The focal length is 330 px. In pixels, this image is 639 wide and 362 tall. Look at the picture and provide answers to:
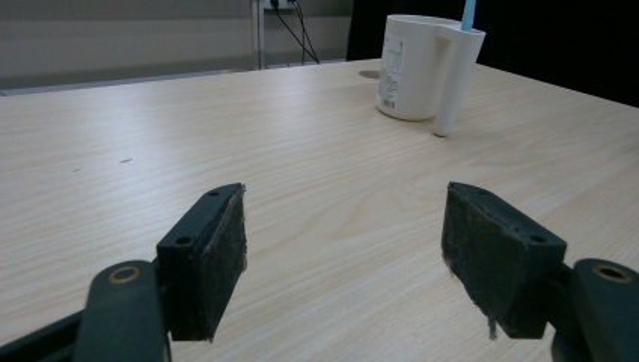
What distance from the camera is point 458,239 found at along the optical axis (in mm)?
92

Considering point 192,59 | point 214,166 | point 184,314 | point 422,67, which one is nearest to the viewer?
point 184,314

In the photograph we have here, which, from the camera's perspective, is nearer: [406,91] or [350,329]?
[350,329]

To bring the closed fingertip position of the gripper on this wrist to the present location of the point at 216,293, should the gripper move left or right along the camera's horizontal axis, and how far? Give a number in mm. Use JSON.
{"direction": "left", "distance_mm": 34}

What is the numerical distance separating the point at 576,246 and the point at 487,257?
178 millimetres

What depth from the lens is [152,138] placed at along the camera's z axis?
0.938 ft

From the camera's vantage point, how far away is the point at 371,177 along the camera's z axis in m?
0.26

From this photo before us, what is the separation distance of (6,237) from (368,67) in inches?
19.71

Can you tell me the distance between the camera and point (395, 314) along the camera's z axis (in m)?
0.16

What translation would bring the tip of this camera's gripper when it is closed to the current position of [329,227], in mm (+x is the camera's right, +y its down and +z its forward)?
(-4, 21, 91)

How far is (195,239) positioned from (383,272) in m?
0.13

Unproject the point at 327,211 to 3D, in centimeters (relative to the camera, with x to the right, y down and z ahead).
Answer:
(0.5, 2.0, 21.7)

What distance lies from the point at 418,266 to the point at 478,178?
0.12 meters

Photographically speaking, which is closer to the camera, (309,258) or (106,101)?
(309,258)

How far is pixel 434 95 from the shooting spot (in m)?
0.34

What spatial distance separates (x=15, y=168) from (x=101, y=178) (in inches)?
2.55

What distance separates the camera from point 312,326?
0.482ft

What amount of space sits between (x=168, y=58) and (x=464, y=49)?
1.46m

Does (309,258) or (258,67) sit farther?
(258,67)

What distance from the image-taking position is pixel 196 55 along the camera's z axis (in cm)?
148.3

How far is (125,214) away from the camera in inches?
7.88

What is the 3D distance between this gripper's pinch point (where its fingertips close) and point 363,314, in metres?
0.07

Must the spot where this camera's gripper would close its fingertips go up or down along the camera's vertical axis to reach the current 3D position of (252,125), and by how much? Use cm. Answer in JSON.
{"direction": "up", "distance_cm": 6.2}

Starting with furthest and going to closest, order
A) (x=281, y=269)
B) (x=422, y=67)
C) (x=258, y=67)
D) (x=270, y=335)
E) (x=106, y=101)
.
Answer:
(x=258, y=67) → (x=106, y=101) → (x=422, y=67) → (x=281, y=269) → (x=270, y=335)

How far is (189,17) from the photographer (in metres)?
1.39

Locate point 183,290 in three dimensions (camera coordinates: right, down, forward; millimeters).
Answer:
(-28, 23, 67)

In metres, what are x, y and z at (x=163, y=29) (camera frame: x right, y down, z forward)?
(-0.656, -0.638, 1.366)
